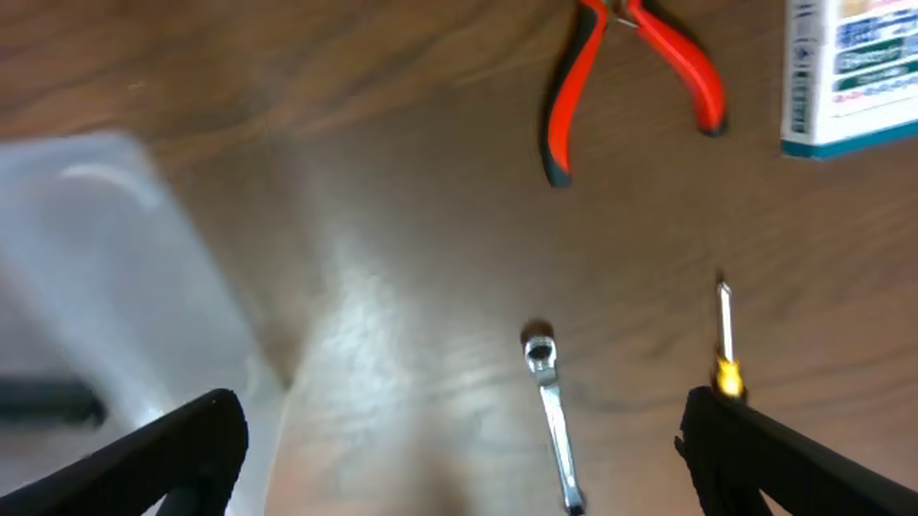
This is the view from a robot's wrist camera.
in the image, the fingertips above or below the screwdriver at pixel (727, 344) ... below
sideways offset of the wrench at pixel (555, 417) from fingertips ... 6.1 centimeters to the right
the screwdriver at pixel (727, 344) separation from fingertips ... 24.0 centimeters
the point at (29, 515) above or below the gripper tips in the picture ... below
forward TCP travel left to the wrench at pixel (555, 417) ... 14.6 centimeters
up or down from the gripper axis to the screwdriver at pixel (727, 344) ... down
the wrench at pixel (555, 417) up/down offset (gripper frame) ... 13.7 centimeters down
